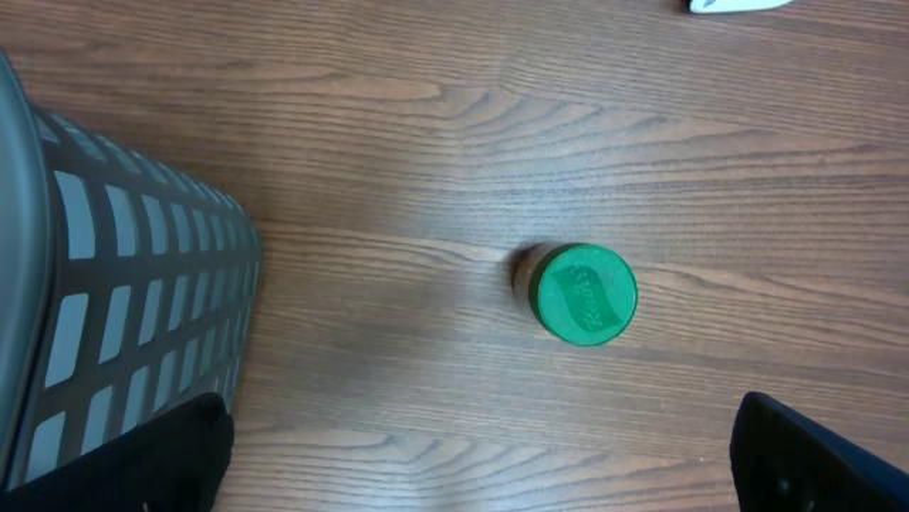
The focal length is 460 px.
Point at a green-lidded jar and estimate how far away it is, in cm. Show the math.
Location: (575, 285)
Opposite edges: (542, 324), (614, 253)
Size in pixels = √((614 − 542)² + (324 − 253)²) = 101 px
True size ≈ 6.4 cm
Depth = focal length × true size / size in pixels = 460 × 6.4 / 101 = 29.1 cm
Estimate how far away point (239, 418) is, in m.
0.369
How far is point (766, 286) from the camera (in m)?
0.386
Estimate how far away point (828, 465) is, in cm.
6.6
